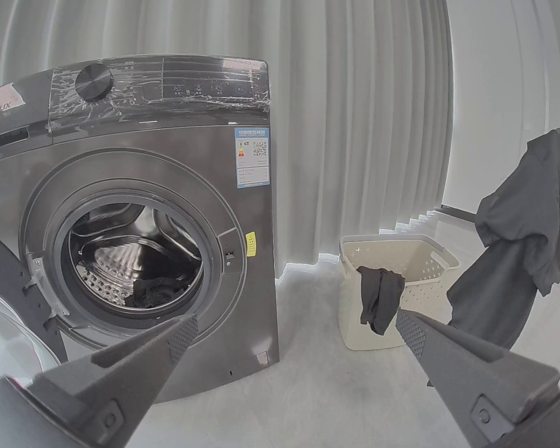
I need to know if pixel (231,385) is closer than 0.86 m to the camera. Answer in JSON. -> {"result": true}
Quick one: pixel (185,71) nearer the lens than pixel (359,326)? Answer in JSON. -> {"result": true}
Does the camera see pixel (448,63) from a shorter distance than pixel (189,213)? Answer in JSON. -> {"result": false}
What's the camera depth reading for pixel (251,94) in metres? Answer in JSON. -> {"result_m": 0.325}
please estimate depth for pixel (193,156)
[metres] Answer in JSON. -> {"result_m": 0.329}
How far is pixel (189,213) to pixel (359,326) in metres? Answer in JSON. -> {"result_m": 0.585}
